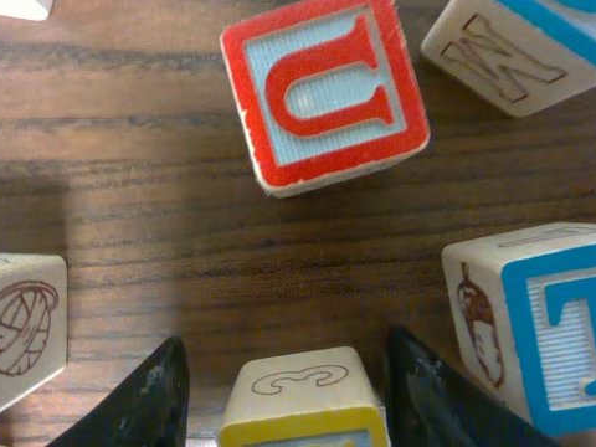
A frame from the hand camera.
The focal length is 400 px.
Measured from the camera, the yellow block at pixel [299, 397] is 0.074 metres away.
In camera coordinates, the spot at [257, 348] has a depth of 0.101 metres.
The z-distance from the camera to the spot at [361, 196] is 0.099 metres.
